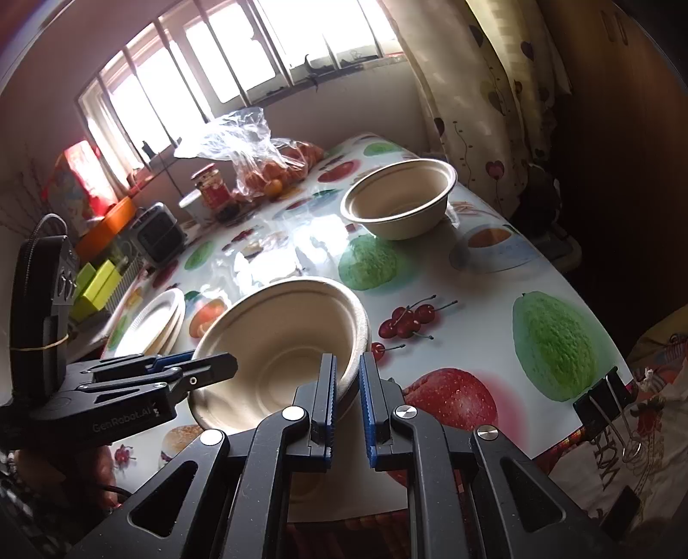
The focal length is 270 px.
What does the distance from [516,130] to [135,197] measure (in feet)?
3.84

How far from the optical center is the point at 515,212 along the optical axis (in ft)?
1.57

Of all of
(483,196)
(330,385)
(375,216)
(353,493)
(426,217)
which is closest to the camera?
(330,385)

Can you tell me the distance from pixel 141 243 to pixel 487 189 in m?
0.78

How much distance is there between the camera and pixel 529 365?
14.3 centimetres

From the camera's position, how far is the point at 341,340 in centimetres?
18.3

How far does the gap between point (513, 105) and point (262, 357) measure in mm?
665

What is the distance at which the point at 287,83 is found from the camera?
58.1 centimetres

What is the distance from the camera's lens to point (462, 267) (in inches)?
8.71

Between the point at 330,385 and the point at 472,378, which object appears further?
the point at 472,378

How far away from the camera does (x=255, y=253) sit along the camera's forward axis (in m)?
0.39

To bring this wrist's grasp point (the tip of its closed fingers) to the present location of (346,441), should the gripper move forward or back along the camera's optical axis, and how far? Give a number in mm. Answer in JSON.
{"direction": "forward", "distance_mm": 33}

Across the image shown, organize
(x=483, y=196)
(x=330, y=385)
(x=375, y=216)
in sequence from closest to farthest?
(x=330, y=385), (x=375, y=216), (x=483, y=196)

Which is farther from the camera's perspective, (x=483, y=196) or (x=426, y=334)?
(x=483, y=196)

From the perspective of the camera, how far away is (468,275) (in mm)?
213

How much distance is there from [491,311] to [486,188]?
0.42m

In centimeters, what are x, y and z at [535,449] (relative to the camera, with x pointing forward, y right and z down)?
(10.8, 11.7, 9.5)

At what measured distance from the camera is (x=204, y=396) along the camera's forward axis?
0.487ft

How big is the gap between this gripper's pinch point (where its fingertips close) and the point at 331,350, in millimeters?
61

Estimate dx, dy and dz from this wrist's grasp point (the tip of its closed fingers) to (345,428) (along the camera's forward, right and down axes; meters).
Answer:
(0.040, 0.000, 0.058)

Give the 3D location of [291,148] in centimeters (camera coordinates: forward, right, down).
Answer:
(53.8, -12.0, -33.3)

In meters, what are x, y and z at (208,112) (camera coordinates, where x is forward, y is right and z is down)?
(0.620, -0.430, -0.577)

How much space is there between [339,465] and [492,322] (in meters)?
0.15

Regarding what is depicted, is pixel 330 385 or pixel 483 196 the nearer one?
pixel 330 385

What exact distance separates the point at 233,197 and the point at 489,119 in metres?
0.58

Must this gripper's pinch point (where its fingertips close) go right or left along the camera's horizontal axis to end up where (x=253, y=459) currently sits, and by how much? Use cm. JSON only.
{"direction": "left", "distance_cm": 2.5}

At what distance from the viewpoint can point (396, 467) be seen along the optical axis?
0.220 feet
